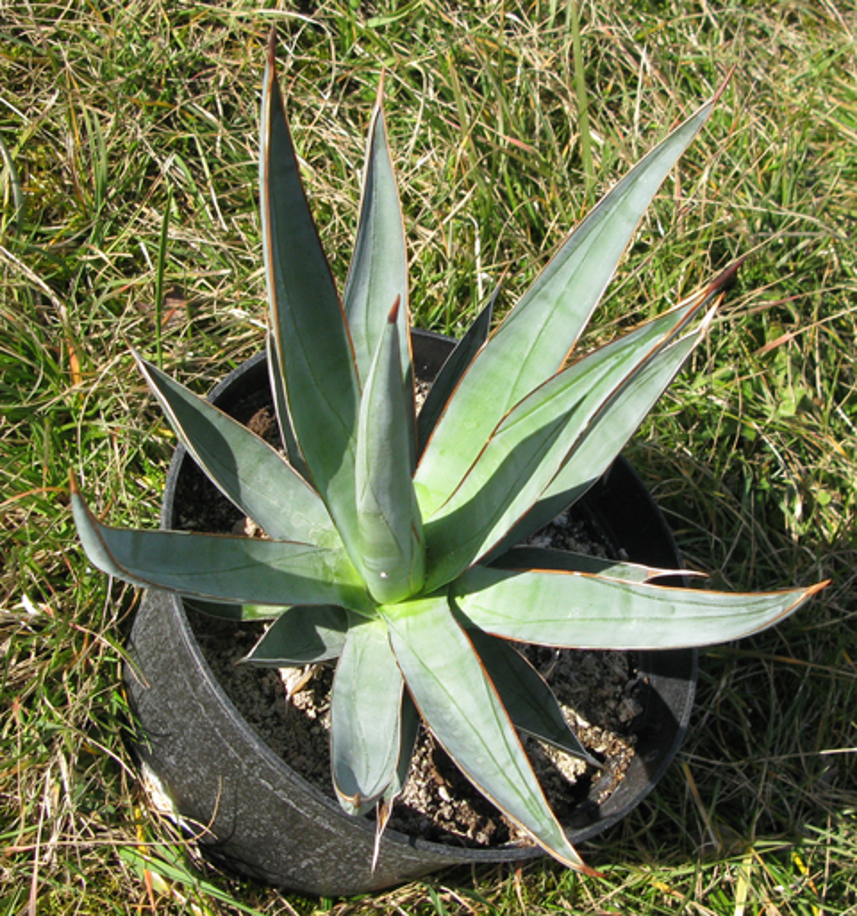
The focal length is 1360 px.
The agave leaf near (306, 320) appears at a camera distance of 49 cm.
